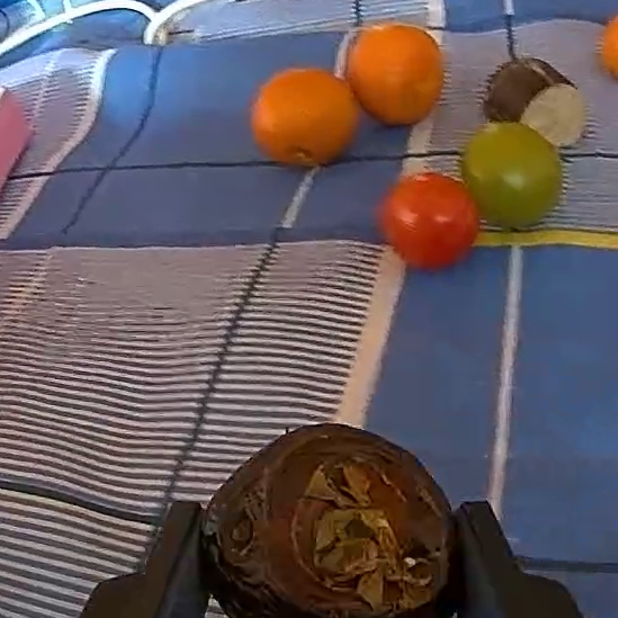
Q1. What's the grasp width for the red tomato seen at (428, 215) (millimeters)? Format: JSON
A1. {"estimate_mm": 29}

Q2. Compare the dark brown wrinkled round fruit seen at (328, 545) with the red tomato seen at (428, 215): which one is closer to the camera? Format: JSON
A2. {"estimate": "dark brown wrinkled round fruit"}

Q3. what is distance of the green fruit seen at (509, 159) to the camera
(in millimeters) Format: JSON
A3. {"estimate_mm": 197}

